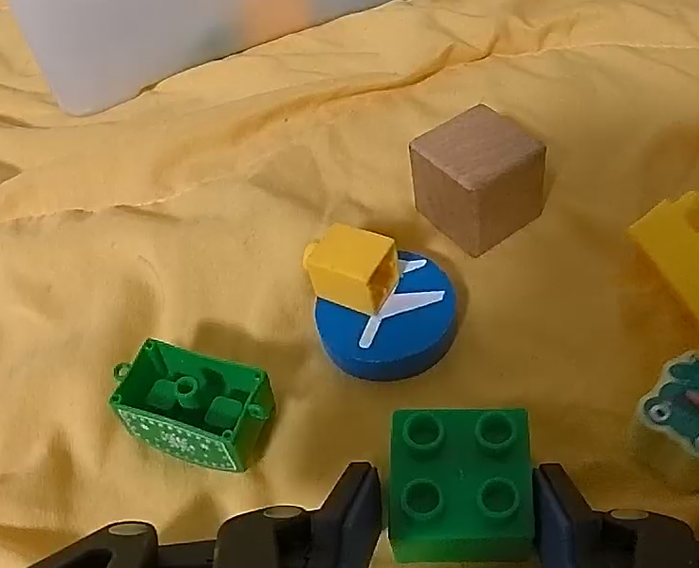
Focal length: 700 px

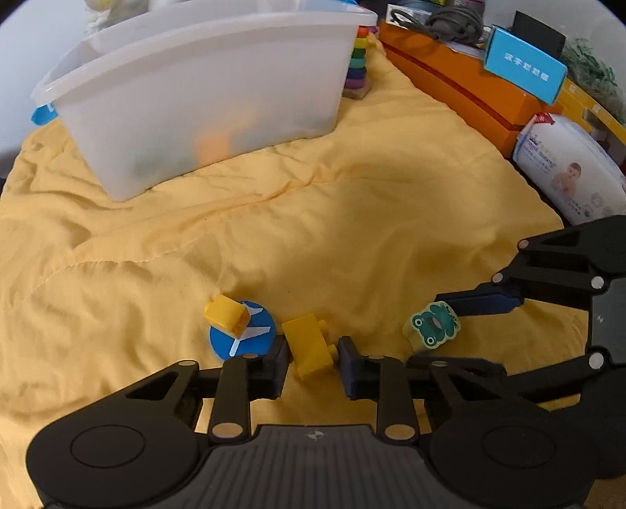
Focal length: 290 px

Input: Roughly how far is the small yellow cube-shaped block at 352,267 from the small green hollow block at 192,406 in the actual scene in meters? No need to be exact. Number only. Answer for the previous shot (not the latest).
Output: 0.05
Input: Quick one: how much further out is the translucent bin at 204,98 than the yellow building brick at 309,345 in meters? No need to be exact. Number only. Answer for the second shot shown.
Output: 0.03
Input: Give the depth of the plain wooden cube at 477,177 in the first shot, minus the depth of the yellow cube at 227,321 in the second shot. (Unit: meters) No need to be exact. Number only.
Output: 0.04
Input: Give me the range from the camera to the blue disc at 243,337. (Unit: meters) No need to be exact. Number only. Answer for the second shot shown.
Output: 0.15
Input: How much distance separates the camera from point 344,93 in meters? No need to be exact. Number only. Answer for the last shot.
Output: 0.31
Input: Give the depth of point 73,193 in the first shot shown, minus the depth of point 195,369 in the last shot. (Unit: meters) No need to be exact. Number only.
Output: 0.14
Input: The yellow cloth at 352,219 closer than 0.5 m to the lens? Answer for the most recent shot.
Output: Yes
